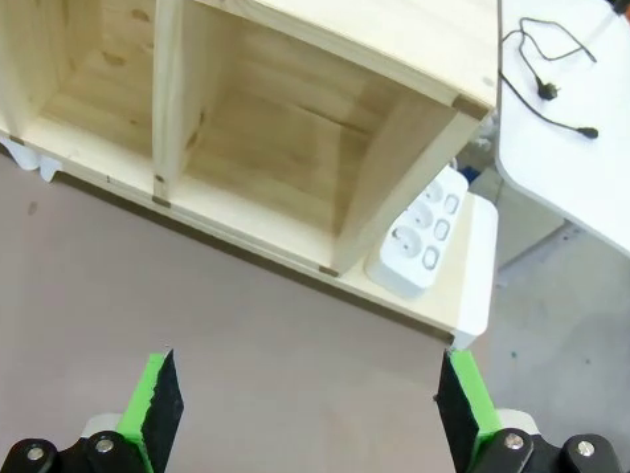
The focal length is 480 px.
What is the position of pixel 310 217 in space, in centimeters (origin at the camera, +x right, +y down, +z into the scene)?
(-0.5, -2.0, 50.9)

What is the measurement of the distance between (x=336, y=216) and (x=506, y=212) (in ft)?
5.20

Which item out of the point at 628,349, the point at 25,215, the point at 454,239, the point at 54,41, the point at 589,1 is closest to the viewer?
the point at 54,41

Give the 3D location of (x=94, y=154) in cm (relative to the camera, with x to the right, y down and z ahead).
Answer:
(-23.3, -8.7, 46.8)

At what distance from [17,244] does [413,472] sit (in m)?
0.51

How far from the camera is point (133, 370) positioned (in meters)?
0.46

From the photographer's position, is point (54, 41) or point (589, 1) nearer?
point (54, 41)

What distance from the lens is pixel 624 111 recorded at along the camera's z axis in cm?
101.9

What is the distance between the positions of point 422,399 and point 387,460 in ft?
0.28

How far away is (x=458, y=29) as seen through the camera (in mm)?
288

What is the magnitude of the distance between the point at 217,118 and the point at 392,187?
10.06 inches

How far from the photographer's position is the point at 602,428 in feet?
5.38

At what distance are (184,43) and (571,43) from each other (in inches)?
45.74

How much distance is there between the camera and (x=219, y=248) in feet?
1.77

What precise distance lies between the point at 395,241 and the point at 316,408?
0.646 feet

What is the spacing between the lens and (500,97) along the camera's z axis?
33.63 inches

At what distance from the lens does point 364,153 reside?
0.56 metres

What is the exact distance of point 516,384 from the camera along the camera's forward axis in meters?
1.61

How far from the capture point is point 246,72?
526 mm

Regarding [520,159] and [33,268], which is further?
[520,159]

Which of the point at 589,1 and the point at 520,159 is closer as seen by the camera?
the point at 520,159

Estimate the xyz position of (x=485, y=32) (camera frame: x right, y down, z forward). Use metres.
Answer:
(0.118, -0.140, 0.297)

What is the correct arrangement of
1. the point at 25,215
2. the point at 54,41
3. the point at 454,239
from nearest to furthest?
1. the point at 54,41
2. the point at 25,215
3. the point at 454,239
